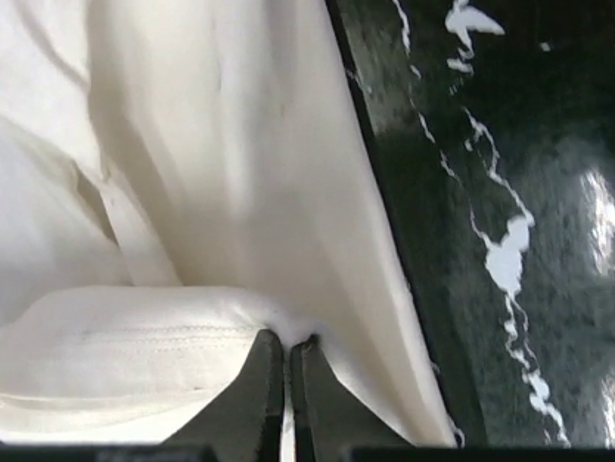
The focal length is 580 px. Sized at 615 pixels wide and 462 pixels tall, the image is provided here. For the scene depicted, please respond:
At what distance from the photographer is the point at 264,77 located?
165mm

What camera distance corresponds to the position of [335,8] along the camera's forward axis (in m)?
0.157

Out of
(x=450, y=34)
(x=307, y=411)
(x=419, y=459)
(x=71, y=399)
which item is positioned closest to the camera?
(x=419, y=459)

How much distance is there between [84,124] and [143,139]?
20mm

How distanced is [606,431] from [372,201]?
0.116 meters

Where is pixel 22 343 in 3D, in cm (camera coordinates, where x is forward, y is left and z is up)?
(19.3, 9.8, -3.8)

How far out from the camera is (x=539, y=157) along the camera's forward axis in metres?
0.158

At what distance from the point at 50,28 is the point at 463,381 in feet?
0.579

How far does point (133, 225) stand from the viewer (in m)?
0.204

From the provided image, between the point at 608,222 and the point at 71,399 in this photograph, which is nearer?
the point at 608,222

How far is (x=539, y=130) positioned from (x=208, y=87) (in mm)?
94

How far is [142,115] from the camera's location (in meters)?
0.185

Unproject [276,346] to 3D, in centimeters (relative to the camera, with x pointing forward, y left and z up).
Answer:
(12.7, 0.7, -2.6)

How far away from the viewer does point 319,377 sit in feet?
0.346

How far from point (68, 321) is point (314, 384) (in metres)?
0.119

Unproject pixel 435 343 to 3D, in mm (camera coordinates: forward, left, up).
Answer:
(203, -45, -40)

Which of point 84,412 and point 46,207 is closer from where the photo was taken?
point 84,412

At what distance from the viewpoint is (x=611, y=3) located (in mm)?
135

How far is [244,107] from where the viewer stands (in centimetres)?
17.0

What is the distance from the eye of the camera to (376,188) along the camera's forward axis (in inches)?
7.07

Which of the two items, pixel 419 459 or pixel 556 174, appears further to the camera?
pixel 556 174

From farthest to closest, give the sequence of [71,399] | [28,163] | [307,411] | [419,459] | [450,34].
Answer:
[28,163] → [71,399] → [450,34] → [307,411] → [419,459]

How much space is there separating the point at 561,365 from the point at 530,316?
2.2cm
